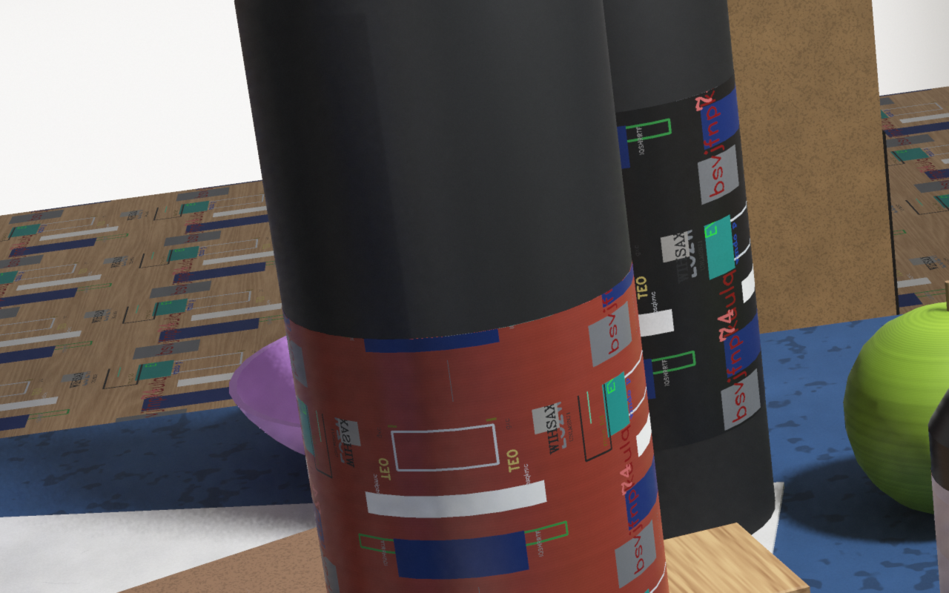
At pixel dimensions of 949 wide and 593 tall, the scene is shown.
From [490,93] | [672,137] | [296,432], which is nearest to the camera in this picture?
[490,93]

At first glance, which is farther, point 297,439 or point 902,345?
point 297,439

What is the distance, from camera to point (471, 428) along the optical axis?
0.56 meters

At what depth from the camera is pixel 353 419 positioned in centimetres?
56.7

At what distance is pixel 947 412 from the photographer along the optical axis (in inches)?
24.90

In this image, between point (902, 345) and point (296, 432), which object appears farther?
point (296, 432)

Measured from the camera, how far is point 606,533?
577 millimetres

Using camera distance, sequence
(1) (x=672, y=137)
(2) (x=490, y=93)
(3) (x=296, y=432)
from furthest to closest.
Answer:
(3) (x=296, y=432), (1) (x=672, y=137), (2) (x=490, y=93)

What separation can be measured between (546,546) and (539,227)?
0.08 metres

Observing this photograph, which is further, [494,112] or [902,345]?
[902,345]

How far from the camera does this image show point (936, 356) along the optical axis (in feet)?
2.53

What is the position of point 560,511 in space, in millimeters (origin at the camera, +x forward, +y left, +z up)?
(568, -21, -52)

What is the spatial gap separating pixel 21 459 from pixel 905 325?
0.39 m

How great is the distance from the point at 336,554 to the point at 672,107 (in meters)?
0.23

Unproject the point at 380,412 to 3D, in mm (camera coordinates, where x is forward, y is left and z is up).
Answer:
(561, 22, -27)

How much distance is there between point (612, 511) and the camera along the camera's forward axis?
578 mm

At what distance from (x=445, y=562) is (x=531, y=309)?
2.60 inches

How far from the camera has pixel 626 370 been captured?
57.8 cm

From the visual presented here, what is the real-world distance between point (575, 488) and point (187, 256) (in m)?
4.21

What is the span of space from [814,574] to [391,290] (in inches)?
10.81

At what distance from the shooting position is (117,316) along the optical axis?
4390 mm

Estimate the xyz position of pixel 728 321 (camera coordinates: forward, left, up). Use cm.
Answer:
(78.2, -8.4, -0.8)

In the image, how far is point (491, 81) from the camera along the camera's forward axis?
1.758 feet
